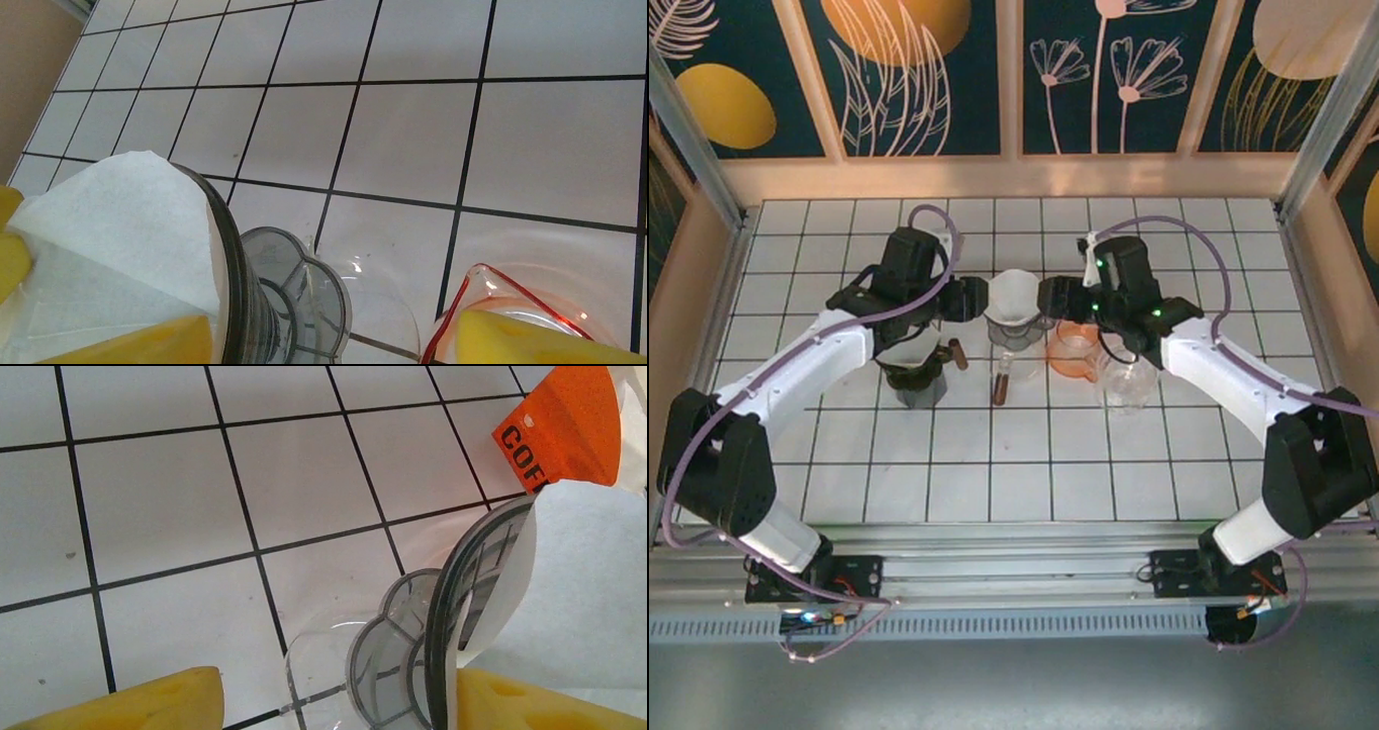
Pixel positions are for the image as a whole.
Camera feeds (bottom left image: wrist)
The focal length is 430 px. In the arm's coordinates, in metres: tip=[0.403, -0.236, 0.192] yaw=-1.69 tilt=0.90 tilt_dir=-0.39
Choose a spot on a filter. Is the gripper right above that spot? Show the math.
Filter: at (602, 584)
Spot straight below the gripper: (237, 703)
Error right in the image ~ 0.086 m
Error up in the image ~ 0.030 m
Image right, in the arm's axes = (cos(yaw), sin(yaw)) = (cos(-1.69), sin(-1.69)) = (-0.119, -0.993)
Image up, in the arm's axes = (-sin(yaw), cos(yaw)) = (0.993, -0.119)
Move = error right * image right + error up * image up = 0.086 * (-0.119, -0.993) + 0.030 * (0.993, -0.119) = (0.020, -0.089) m
Target = tip + move = (0.403, -0.236) + (0.020, -0.089) = (0.423, -0.325) m
Length of the move = sqrt(0.020**2 + (-0.089)**2) = 0.091 m
Lined up (within 0.02 m)? 0.091 >= 0.02, so no
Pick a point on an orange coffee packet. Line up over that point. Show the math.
Orange coffee packet: at (564, 417)
Spot straight below the gripper: (237, 703)
Error right in the image ~ 0.210 m
Error up in the image ~ 0.193 m
Image right, in the arm's axes = (cos(yaw), sin(yaw)) = (cos(-1.69), sin(-1.69)) = (-0.119, -0.993)
Image up, in the arm's axes = (-sin(yaw), cos(yaw)) = (0.993, -0.119)
Move = error right * image right + error up * image up = 0.210 * (-0.119, -0.993) + 0.193 * (0.993, -0.119) = (0.167, -0.231) m
Target = tip + move = (0.403, -0.236) + (0.167, -0.231) = (0.570, -0.467) m
Length of the move = sqrt(0.167**2 + (-0.231)**2) = 0.285 m
Lined up to begin with (within 0.02 m)? 0.285 >= 0.02, so no
